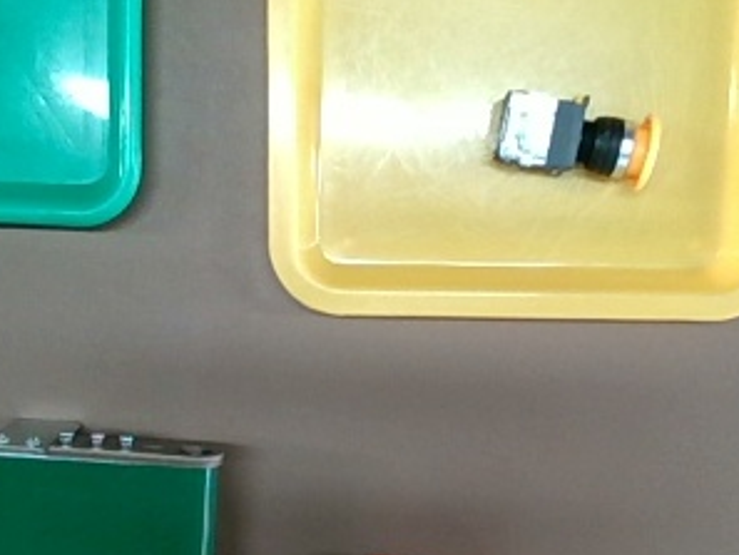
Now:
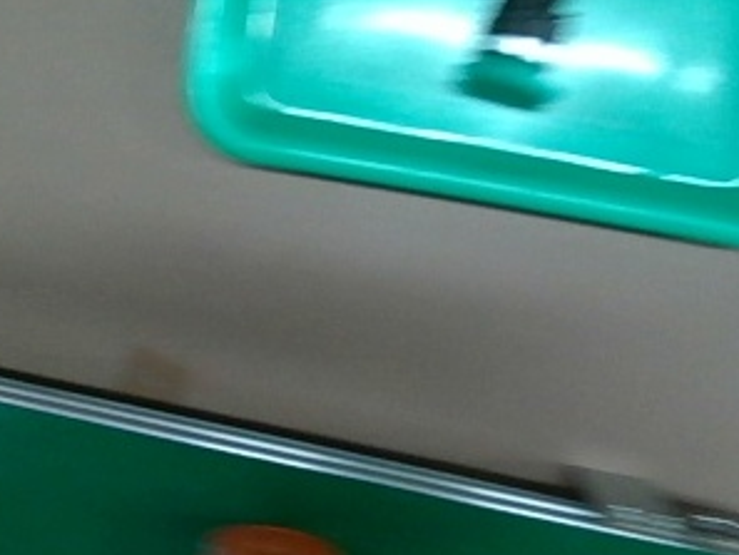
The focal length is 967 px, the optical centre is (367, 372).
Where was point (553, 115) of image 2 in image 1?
out of view
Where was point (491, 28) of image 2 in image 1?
out of view
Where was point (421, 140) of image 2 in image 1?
out of view
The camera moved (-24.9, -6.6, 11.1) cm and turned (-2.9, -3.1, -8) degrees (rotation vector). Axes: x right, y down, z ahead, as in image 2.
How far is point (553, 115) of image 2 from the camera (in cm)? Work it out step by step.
Match in image 1: out of view, so can't triangulate
Depth by eye ≈ 38.7 cm
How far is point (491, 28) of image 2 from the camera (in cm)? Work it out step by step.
Match in image 1: out of view, so can't triangulate
Depth by eye ≈ 35.3 cm
